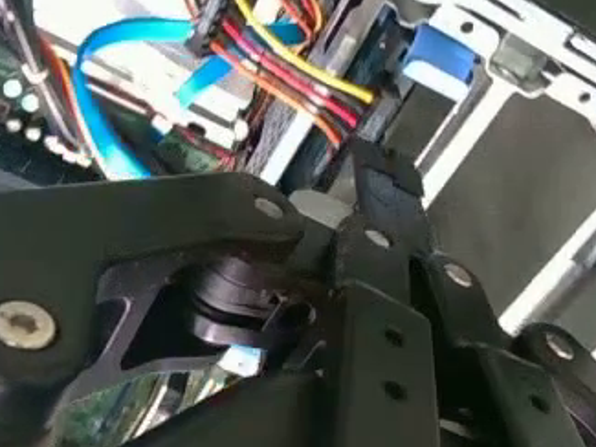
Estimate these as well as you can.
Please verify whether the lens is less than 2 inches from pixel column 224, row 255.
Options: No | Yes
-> No
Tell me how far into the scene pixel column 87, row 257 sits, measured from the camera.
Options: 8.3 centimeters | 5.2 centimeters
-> 8.3 centimeters
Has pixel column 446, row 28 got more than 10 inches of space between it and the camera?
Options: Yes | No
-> No
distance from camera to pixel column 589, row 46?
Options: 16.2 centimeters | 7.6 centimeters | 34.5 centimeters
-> 16.2 centimeters
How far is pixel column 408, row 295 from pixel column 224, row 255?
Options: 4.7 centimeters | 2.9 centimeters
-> 2.9 centimeters
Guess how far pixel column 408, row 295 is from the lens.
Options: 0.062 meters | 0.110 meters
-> 0.110 meters
